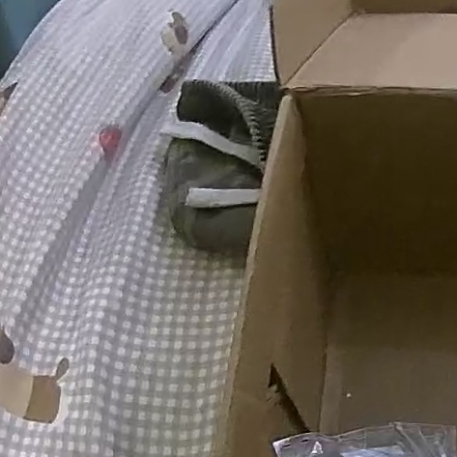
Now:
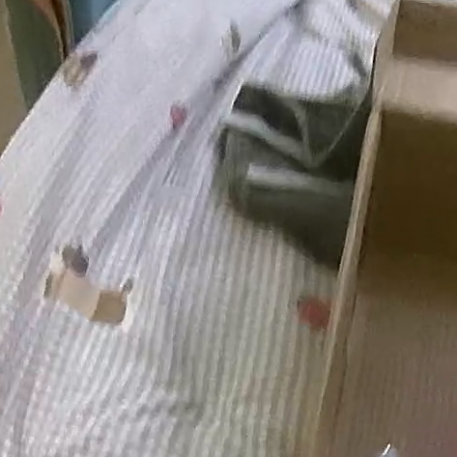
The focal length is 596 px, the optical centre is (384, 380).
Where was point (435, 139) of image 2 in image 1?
[386, 123]
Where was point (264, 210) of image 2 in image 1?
[213, 239]
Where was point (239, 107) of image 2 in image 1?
[181, 113]
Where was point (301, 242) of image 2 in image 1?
hidden
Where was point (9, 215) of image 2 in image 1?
out of view
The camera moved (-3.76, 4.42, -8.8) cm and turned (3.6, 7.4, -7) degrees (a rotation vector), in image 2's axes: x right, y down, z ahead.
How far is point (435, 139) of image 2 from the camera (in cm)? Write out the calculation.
Same point in image 1: (386, 123)
Lens distortion: too large to triangulate
Depth by eye ≈ 26.9 cm
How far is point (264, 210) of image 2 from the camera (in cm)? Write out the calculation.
Same point in image 1: (213, 239)
Lens distortion: too large to triangulate
Depth by eye ≈ 37.4 cm
